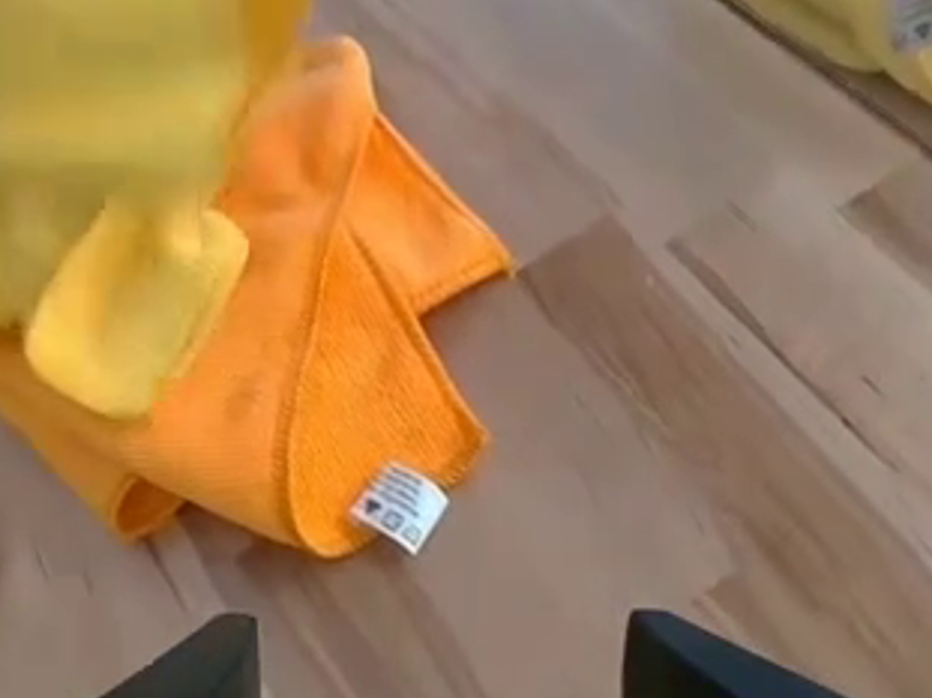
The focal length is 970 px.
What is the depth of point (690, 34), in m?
0.341
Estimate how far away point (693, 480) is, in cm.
27.6
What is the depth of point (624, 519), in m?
0.277
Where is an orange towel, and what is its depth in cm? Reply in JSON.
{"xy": [286, 337], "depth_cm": 29.3}
